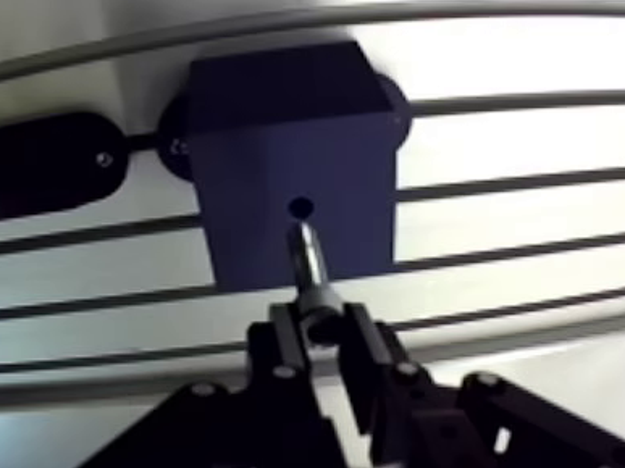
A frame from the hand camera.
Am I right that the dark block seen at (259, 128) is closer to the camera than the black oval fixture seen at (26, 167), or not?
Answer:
Yes
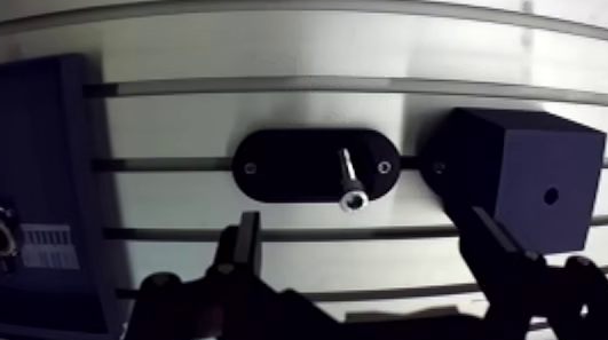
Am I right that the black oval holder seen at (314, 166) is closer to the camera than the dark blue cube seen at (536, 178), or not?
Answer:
No
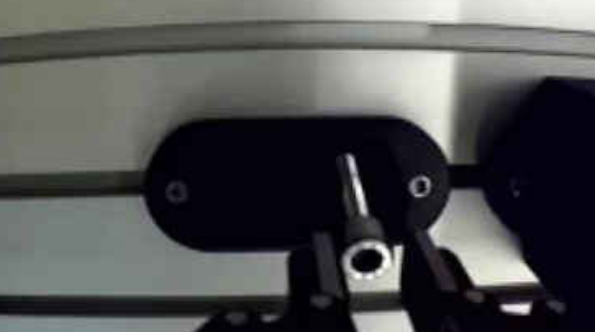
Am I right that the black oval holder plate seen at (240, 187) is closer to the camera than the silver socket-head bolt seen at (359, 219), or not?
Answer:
No
